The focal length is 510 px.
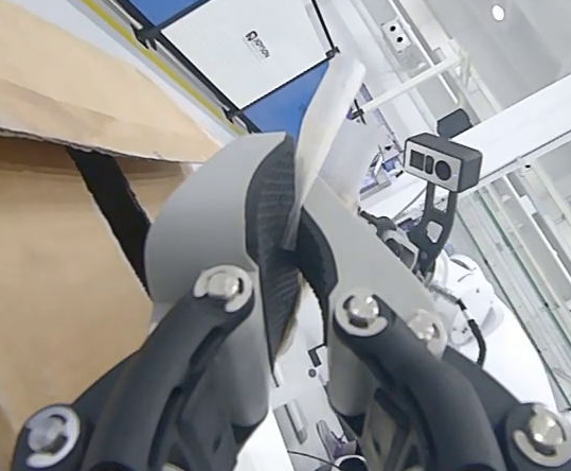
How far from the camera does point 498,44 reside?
28.624 ft

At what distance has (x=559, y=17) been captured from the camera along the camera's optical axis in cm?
798.3

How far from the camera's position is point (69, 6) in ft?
7.525

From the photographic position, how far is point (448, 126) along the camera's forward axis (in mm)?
8013

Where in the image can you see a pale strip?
[331, 106]

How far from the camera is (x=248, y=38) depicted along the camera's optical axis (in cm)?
347.8

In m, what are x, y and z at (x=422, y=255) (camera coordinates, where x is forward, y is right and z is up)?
(0.483, 0.130, -0.018)

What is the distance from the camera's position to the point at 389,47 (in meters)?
8.810

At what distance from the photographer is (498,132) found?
7.371 metres

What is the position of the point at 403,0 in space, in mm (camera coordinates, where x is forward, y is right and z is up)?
(9017, 2214, 4399)

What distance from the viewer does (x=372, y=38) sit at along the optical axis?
348.81 inches
